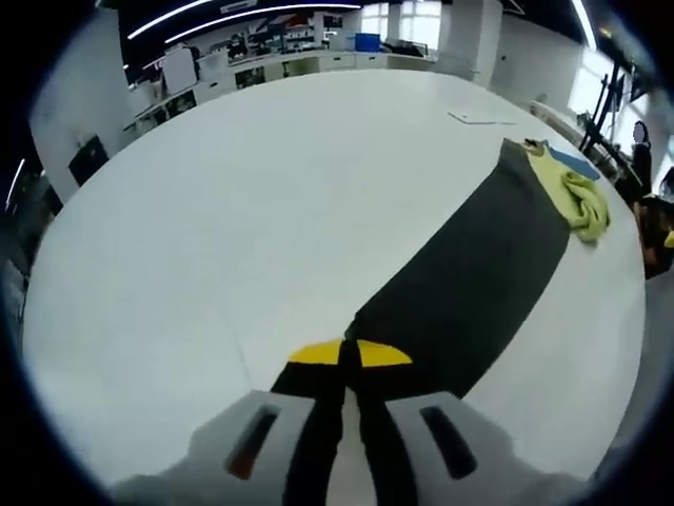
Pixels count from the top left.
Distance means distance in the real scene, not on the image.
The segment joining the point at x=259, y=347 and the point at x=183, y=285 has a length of 8.8 centimeters.
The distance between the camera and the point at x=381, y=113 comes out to 33.5 centimeters.
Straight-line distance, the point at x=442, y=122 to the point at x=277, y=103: 33.8 centimeters.
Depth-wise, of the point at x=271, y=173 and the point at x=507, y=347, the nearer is the point at x=507, y=347.
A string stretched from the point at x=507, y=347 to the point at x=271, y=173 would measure 27.0 centimeters.
